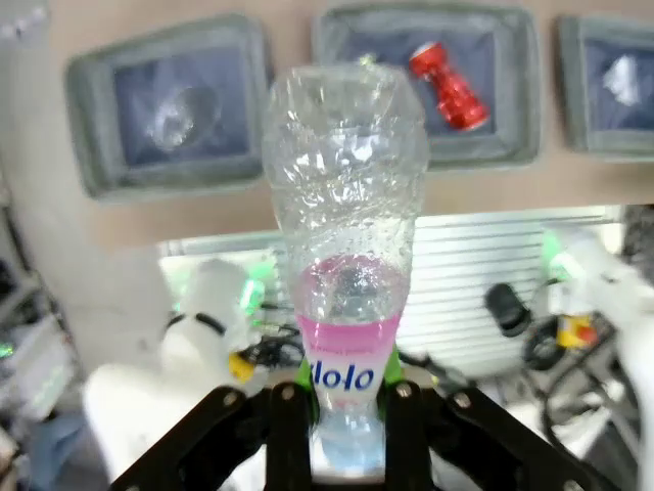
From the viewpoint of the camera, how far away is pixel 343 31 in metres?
0.422

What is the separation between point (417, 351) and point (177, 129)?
2.328ft

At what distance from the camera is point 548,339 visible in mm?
826

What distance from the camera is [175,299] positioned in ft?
2.501

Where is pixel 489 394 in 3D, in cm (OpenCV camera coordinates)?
(41.3, 37.1, 85.7)

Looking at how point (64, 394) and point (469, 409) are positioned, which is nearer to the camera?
point (469, 409)

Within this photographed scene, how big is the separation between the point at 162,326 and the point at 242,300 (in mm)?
1270

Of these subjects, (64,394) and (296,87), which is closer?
(296,87)

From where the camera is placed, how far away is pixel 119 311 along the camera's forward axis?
1.691 meters

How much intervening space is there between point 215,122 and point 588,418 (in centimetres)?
123.1

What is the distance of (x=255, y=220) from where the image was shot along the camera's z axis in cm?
55.2

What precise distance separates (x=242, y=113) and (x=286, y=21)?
14.0cm

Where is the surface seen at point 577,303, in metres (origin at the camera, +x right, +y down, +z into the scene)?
(0.543, 0.114, 0.687)

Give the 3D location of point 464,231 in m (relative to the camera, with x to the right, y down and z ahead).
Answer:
(0.269, -0.040, 0.717)

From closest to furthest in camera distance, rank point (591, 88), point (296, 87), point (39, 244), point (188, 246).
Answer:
point (296, 87), point (591, 88), point (188, 246), point (39, 244)

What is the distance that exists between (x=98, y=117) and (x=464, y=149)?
0.545 meters

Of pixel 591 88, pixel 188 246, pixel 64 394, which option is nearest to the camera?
pixel 591 88

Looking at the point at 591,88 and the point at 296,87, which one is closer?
the point at 296,87

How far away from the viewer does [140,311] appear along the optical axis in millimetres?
1686

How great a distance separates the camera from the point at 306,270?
10.2 centimetres

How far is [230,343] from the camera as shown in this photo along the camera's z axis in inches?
24.27

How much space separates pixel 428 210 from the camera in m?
0.547

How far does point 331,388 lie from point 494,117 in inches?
19.37
